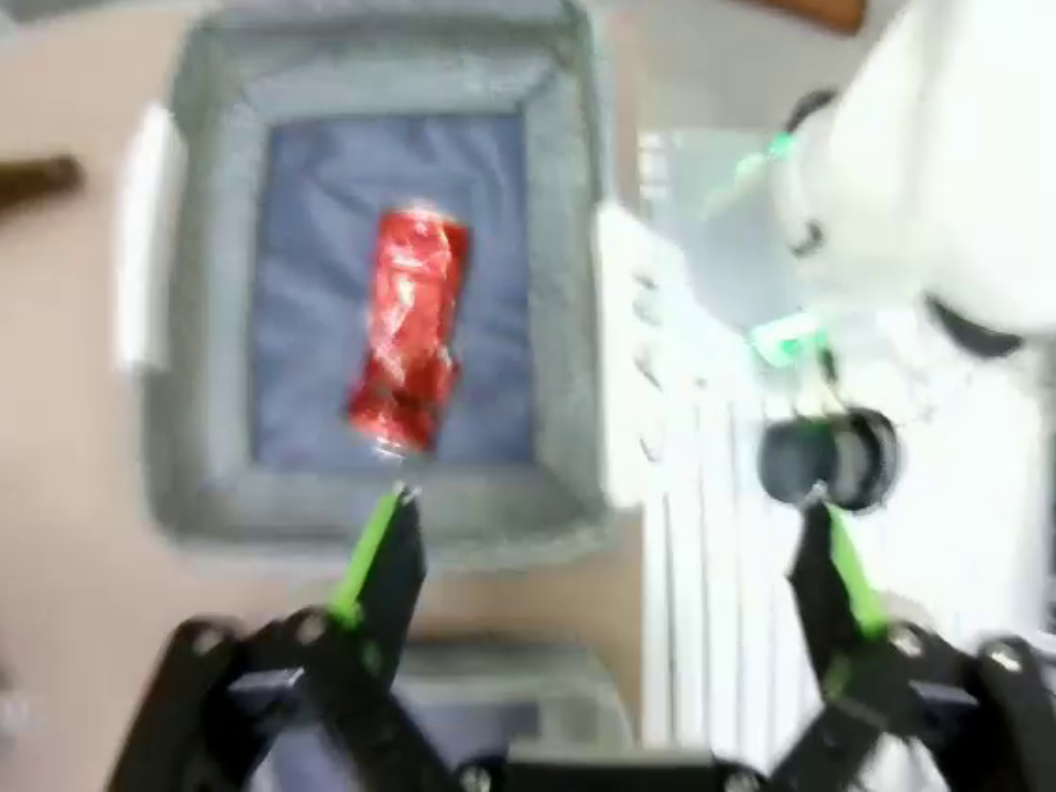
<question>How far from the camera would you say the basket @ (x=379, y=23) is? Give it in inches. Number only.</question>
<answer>13</answer>
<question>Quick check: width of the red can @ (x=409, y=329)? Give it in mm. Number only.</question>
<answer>42</answer>
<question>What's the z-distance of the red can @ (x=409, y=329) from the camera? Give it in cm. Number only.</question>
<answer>34</answer>
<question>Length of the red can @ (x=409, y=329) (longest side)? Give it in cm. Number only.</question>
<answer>12</answer>
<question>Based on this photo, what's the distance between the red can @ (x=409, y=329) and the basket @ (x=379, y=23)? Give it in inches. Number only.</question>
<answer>7</answer>
